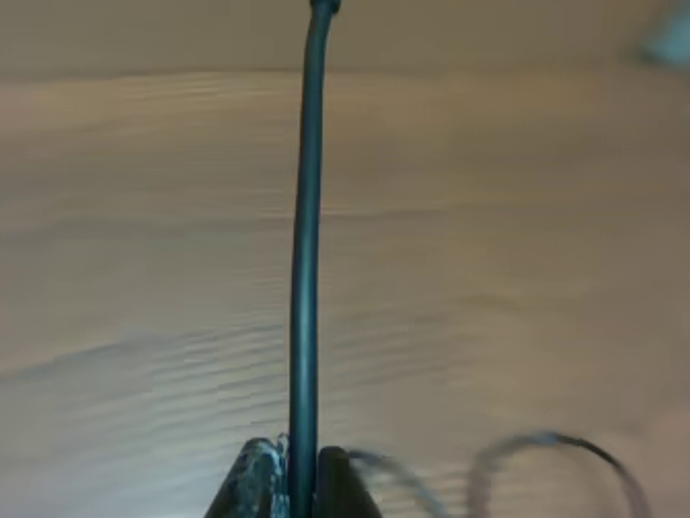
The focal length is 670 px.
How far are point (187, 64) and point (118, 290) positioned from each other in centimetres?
22.7

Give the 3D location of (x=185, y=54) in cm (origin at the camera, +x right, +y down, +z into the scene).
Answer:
(-14.1, -18.0, 57.4)

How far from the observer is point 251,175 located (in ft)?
1.80

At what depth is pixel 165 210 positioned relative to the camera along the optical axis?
515 millimetres

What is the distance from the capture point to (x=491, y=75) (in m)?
0.67

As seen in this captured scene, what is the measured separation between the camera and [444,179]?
58.7cm

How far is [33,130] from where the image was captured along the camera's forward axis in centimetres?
52.9

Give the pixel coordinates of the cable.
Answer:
(307, 216)

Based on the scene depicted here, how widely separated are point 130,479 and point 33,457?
61mm

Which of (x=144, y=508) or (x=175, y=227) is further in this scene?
(x=175, y=227)

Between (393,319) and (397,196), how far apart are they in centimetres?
11.7

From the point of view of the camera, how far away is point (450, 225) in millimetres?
562

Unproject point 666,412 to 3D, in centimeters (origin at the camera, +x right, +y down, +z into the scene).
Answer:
(23.8, 11.3, 51.1)

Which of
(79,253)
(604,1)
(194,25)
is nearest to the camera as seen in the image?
(79,253)

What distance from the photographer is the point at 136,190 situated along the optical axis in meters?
0.52

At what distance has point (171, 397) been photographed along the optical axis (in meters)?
0.44

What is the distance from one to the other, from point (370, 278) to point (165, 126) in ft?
0.72

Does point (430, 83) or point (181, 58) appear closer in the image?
point (181, 58)
